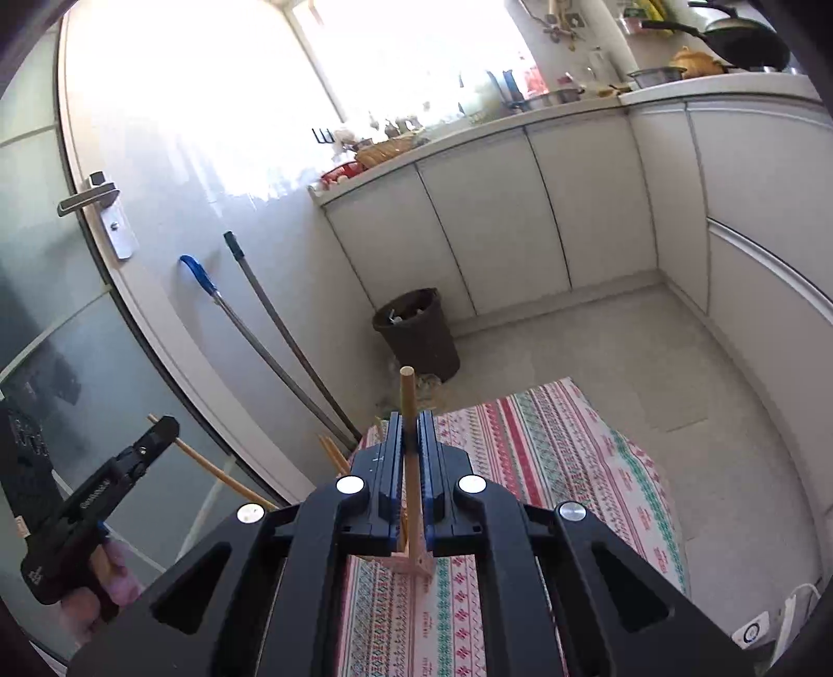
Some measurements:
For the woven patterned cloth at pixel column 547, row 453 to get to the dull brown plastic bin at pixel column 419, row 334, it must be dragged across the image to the left.
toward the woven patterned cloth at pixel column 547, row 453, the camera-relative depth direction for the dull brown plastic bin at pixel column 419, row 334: closer
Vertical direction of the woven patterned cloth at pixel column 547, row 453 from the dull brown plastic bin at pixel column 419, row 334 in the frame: down
